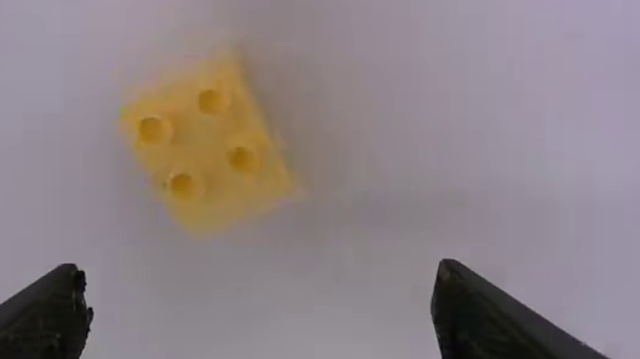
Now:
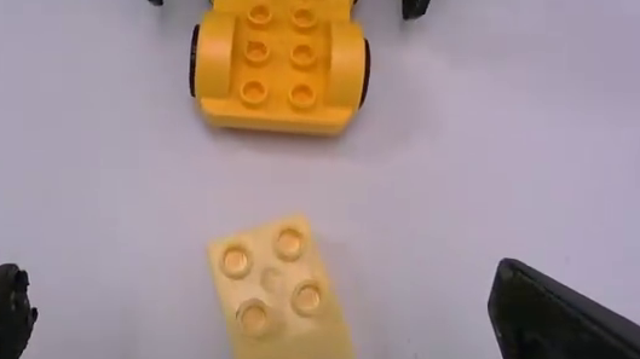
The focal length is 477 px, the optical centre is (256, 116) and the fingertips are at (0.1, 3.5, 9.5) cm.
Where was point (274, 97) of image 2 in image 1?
out of view
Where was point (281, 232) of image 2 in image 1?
[200, 95]
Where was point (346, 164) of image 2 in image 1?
out of view
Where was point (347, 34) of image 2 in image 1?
out of view
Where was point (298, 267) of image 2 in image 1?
[226, 126]
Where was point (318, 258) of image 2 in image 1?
[249, 114]
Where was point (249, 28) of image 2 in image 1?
out of view
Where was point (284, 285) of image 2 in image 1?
[213, 149]
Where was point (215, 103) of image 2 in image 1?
out of view
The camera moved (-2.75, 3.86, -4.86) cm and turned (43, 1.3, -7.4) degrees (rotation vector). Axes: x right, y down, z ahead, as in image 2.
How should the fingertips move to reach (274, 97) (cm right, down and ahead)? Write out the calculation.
In image 1: out of view, so can't triangulate
Depth: about 15.8 cm
Right of the camera = (x - centre x) * depth / focal length = (274 - 256) * 15.8 / 477 = 0.6 cm
Down from the camera = (y - centre y) * depth / focal length = (97 - 116) * 15.8 / 477 = -0.6 cm
Offset = (right, down, depth) - fingertips = (0.6, -0.6, 15.8) - (0.1, 3.5, 9.5) = (0.5, -4.1, 6.3) cm
Between the fingers? no
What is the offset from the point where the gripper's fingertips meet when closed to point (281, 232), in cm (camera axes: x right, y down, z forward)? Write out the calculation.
In image 1: (200, 95)
Lens distortion: small
With the camera's turn undone = (200, 95) rotated by (-43, -1.3, 7.4) degrees = (145, 510)
Shift in y = 510 - 232 = 278 px
Pixels from centre = 510 - 116 = 394 px
Depth = (focal length * move down - pixels from centre * move ahead) / shift = (477 * 3.86 - 394 * (-4.86)) / 278 = (1841.22 - (-1914.84)) / 278 = 3756.06 / 278 = 13.5 cm
Right of the camera = (x - centre x) * depth / focal length = (281 - 256) * 13.5 / 477 = 0.7 cm
Down from the camera = (y - centre y) * depth / focal length = (232 - 116) * 13.5 / 477 = 3.3 cm
Offset = (right, down, depth) - fingertips = (0.7, 3.3, 13.5) - (0.1, 3.5, 9.5) = (0.6, -0.2, 4.0) cm
Between the fingers? no
